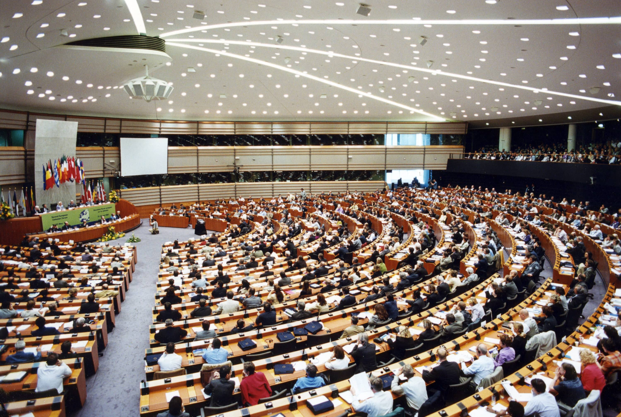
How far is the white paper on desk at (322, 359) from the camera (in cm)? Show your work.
Endpoints: (311, 362), (333, 352)
Real size: about 36.3 cm
Apparent size = sqrt((333 - 311)^2 + (362 - 352)^2) = 24 px
Focal length: about 400 px
Distance from the camera = focal length * real size / apparent size = 400 * 36.3 / 24 = 605.0 cm
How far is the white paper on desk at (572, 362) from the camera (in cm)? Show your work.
Endpoints: (562, 358), (581, 370)
Real size: about 30.6 cm
Apparent size = sqrt((581 - 562)^2 + (370 - 358)^2) = 22 px
Distance from the camera = focal length * real size / apparent size = 400 * 30.6 / 22 = 556.4 cm
